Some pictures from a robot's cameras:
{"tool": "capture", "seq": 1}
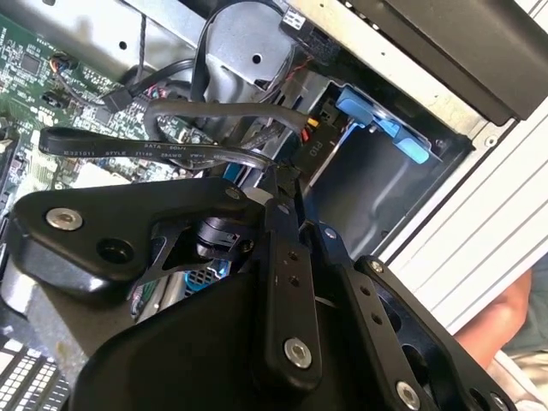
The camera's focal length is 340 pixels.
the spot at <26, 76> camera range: 25.5 cm.
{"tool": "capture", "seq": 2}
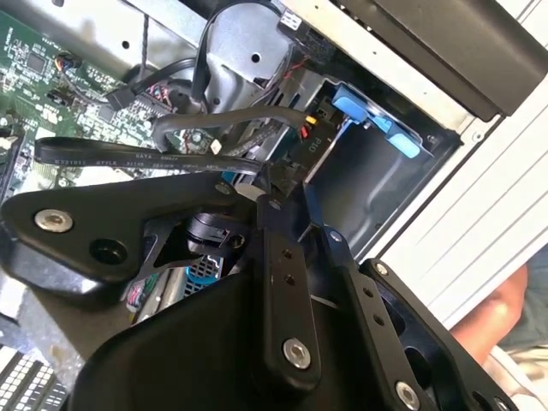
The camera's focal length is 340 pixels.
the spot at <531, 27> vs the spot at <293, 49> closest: The spot at <293, 49>.
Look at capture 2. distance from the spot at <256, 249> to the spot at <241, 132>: 13.1 cm.
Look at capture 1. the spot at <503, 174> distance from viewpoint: 33.3 cm.
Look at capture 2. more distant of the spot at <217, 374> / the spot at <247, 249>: The spot at <247, 249>.
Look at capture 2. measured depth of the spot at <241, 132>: 21.2 cm.
